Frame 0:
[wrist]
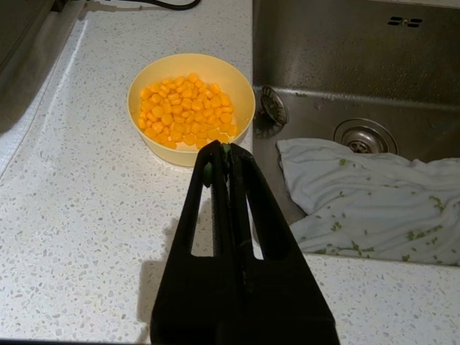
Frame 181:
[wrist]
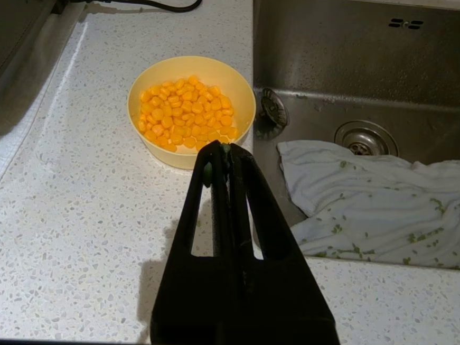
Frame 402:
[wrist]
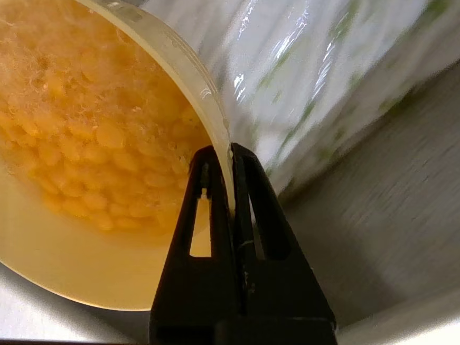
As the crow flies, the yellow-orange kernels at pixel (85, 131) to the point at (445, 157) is 25.6 centimeters.
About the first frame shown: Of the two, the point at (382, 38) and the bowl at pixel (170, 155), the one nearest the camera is the bowl at pixel (170, 155).
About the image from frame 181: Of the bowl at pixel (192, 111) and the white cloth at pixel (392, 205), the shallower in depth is the bowl.
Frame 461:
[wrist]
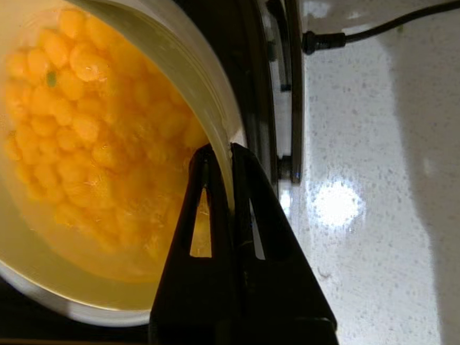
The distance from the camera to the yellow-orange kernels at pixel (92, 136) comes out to 14.7 centimeters.
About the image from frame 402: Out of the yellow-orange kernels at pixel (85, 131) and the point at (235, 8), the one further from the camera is the point at (235, 8).
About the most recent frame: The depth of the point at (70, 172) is 15.5 centimeters.
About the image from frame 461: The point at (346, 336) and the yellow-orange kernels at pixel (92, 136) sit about 37.3 centimeters from each other.
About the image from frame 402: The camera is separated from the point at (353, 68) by 34.8 centimeters.
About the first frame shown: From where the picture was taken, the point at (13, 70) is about 31.8 centimeters away.
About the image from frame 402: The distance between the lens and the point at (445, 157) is 27.1 centimeters.
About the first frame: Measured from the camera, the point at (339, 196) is 55.9 centimeters away.
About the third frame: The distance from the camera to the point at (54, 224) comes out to 17.3 centimeters.
